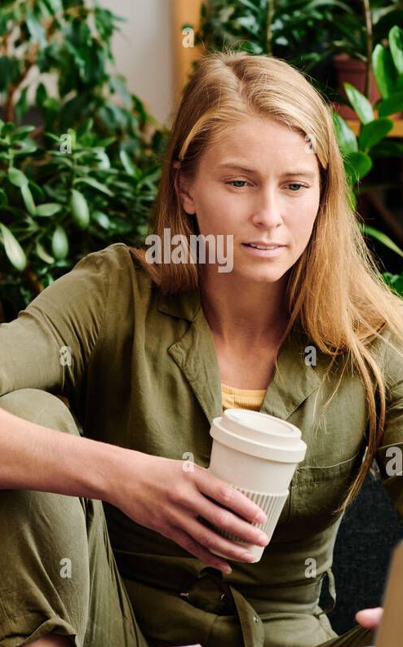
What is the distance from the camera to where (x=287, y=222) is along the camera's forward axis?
144 centimetres

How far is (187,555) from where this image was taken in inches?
58.9

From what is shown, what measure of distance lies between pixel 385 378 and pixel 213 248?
0.27 m

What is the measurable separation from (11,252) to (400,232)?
1.14 metres

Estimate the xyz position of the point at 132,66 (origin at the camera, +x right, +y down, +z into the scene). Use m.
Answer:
(-0.26, -0.98, 4.56)

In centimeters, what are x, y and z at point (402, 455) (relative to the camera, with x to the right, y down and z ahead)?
(24, 15, 142)

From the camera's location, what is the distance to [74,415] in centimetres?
166

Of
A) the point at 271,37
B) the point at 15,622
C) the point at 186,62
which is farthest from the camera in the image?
the point at 186,62

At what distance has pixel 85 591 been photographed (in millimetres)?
1255

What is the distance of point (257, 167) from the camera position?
1.45 metres

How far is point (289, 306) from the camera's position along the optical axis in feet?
5.10

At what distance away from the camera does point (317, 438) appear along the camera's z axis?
4.91ft

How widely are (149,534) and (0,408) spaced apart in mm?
298

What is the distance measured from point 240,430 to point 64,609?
13.3 inches

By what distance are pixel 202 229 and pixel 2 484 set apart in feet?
1.42

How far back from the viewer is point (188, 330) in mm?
1544

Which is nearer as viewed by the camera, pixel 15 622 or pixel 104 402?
pixel 15 622

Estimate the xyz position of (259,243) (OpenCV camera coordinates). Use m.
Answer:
(0.07, -0.10, 1.44)

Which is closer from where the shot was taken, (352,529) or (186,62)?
(352,529)

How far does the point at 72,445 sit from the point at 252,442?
299mm

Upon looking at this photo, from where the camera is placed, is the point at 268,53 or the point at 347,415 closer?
the point at 347,415

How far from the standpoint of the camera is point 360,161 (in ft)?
6.67

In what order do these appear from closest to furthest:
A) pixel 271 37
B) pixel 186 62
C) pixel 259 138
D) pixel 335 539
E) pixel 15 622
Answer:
pixel 15 622 < pixel 259 138 < pixel 335 539 < pixel 271 37 < pixel 186 62
